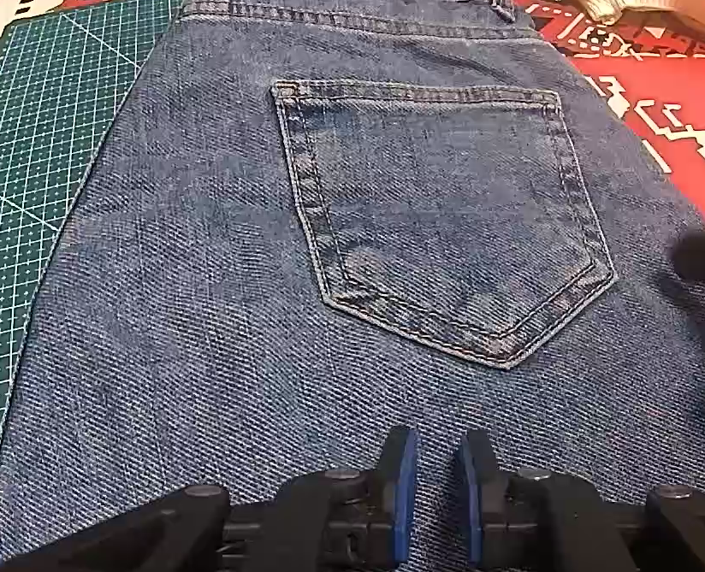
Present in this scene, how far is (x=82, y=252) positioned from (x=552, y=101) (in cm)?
19.3

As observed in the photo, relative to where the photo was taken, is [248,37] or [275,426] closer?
[275,426]

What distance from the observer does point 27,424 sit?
155 millimetres

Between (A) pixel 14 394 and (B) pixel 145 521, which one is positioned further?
(A) pixel 14 394

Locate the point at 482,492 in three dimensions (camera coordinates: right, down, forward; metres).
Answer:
(0.022, 0.036, 0.106)

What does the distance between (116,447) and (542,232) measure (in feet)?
0.49

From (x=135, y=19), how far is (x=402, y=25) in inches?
6.77

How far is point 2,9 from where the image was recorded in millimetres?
361

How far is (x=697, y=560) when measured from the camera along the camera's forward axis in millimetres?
68

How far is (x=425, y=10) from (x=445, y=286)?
0.512 feet

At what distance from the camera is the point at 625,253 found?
209 millimetres

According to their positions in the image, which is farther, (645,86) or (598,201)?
(645,86)

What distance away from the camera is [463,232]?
0.21 metres

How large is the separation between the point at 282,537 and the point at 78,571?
0.094 ft

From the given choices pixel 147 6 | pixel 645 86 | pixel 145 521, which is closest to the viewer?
pixel 145 521

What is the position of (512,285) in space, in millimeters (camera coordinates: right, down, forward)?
(50, 0, 195)

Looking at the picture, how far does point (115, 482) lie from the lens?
0.505 feet

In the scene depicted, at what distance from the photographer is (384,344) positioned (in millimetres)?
182

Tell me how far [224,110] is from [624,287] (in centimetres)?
15.7

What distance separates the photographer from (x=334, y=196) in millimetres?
217

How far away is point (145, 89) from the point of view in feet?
0.74

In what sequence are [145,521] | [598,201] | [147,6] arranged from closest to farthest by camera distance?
[145,521]
[598,201]
[147,6]

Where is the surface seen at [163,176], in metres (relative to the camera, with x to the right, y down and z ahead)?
(-0.066, -0.037, 0.211)
